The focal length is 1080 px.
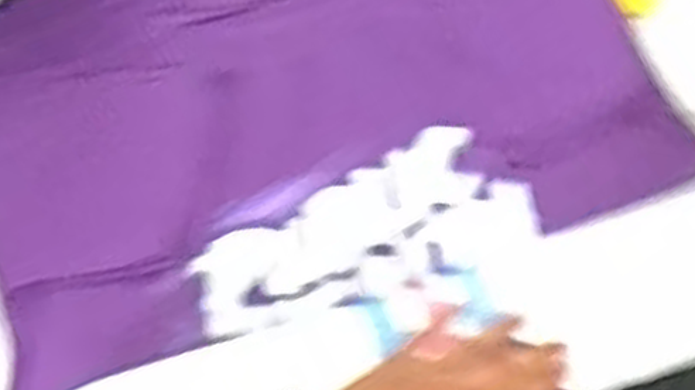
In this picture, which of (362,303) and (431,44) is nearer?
(362,303)

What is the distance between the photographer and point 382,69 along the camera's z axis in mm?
836

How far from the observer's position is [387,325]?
72.6cm

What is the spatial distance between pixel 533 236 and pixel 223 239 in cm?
21.6

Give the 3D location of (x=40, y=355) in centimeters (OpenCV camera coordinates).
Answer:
(-20.0, 10.4, 73.3)

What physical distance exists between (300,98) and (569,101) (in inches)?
8.04

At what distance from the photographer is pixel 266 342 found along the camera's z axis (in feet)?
2.40

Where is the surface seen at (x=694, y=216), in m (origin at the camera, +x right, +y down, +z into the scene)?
(0.244, 0.016, 0.750)

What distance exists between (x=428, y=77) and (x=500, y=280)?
7.11 inches

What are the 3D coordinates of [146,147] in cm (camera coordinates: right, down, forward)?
(-14.8, -3.5, 81.2)

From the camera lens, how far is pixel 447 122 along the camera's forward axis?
2.663 ft

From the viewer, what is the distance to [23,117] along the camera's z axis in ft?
2.78

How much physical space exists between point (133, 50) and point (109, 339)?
235 mm

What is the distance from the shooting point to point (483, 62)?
0.83 metres

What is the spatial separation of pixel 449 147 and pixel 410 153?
0.03 meters

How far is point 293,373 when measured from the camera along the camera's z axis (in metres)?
0.72

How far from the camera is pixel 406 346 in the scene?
2.309 feet

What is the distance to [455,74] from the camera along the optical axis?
83.0cm

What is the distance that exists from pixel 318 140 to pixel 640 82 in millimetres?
245

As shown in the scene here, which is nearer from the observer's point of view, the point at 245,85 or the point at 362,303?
the point at 362,303
